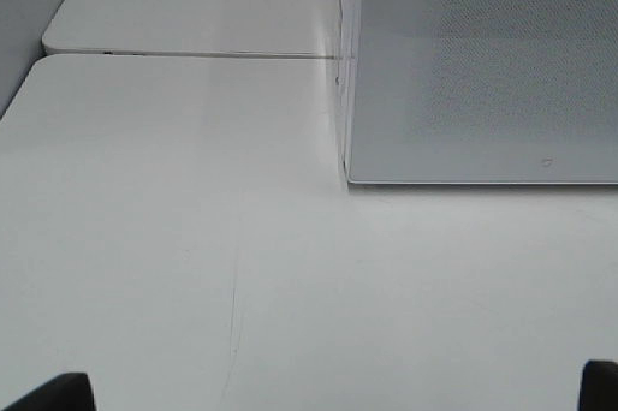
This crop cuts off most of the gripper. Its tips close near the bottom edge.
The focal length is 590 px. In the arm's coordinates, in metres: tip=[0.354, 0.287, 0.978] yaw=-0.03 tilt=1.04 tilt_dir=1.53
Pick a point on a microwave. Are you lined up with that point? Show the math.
Microwave: pixel (528, 89)
Going straight down, the gripper lands: below the image
Error right in the image ≈ 0.160 m
Error up in the image ≈ 0.335 m
Image right, in the arm's axes = (cos(yaw), sin(yaw)) = (cos(-0.03), sin(-0.03)) = (1.000, -0.030)
Image up, in the arm's axes = (-sin(yaw), cos(yaw)) = (0.030, 1.000)
Move = error right × image right + error up × image up = 0.160 × (1.000, -0.030) + 0.335 × (0.030, 1.000) = (0.170, 0.330) m
Target = tip + move = (0.354, 0.287) + (0.170, 0.330) = (0.524, 0.617) m
Distance to move = √(0.170² + 0.330²) = 0.371 m
Lined up (within 0.02 m)? 0.371 ≥ 0.02, so no
